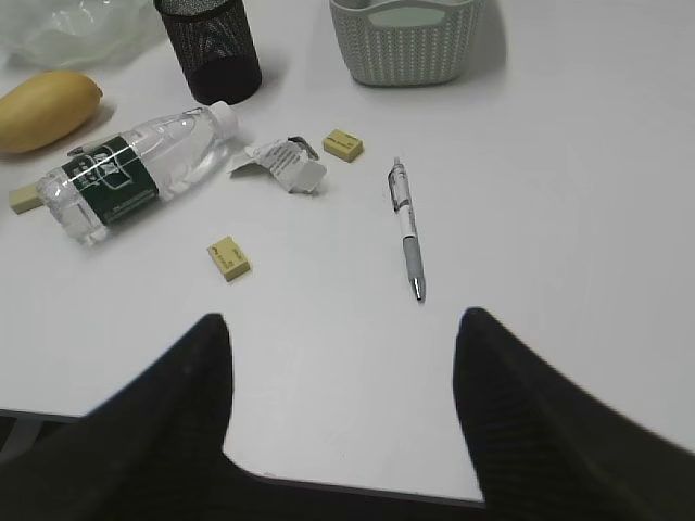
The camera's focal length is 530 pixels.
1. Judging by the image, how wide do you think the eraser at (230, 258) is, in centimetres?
2.2 centimetres
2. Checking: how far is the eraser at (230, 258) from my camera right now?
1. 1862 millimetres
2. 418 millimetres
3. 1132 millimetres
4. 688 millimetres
2
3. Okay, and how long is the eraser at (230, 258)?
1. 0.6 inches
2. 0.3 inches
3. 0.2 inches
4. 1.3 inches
4
